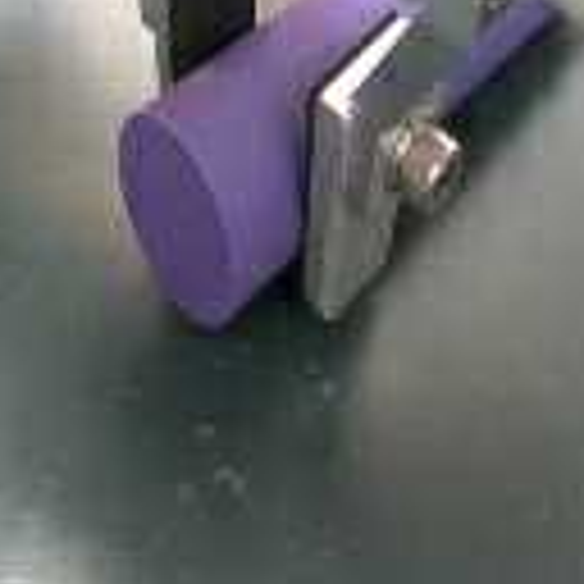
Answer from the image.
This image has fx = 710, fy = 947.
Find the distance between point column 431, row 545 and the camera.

12.8 cm.

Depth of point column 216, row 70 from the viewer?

13.5 cm.

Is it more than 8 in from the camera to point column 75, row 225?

No.

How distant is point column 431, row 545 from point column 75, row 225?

9.0 cm.

